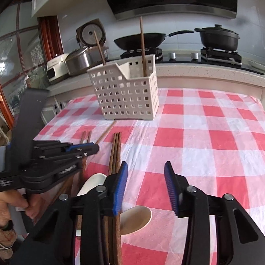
Estimate how far from the lens the pale spoon at pixel <136, 216> is. Measure in mm. Number only.
126

Verify: the black pot at pixel <218, 38> has smaller depth from the camera than point <63, 192>.
Nope.

camera to point <141, 176> distance pls
Measure in mm. Number only.
187

Does point <205, 95> lie beyond 520 millimeters of the camera?
Nope.

Find the depth of point <197, 153>. Measure in mm. Number only.
195

Which is nearer to the camera, would you say: point <186, 54> or point <121, 55>?
point <121, 55>

